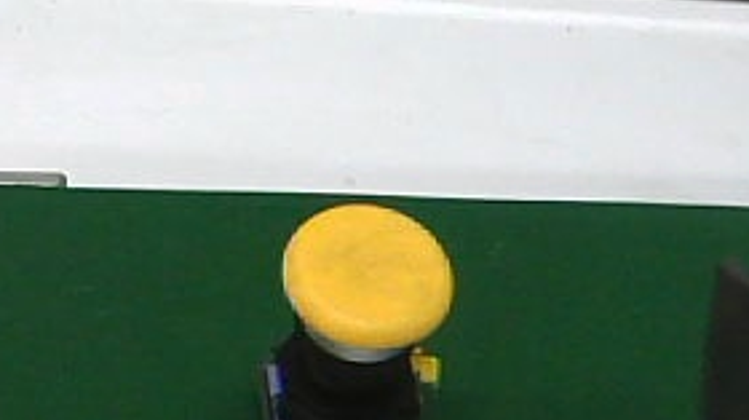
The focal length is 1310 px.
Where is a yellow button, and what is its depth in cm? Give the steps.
Position in the image: (365, 271)
Opposite edges: (284, 278), (453, 278)
Size in pixels = 453 - 284 = 169 px
Actual size ≈ 3.4 cm
Depth = focal length * actual size / size in pixels = 1310 * 3.4 / 169 = 26.4 cm
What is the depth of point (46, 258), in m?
0.369
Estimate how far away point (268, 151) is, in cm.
50.2
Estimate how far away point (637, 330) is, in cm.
37.2
